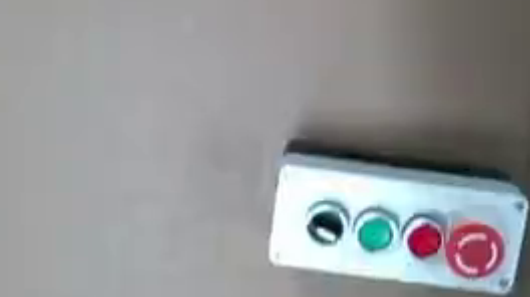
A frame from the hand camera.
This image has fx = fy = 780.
The control box at pixel [350, 217], length end to end? Tell me briefly.
Answer:
The maximum extent of the control box at pixel [350, 217] is roughly 16.8 cm.
I'm about to grab the control box at pixel [350, 217]. How wide is it? Tell me briefly.
Answer:
To grasp the control box at pixel [350, 217], the gripper must open about 7.6 cm.
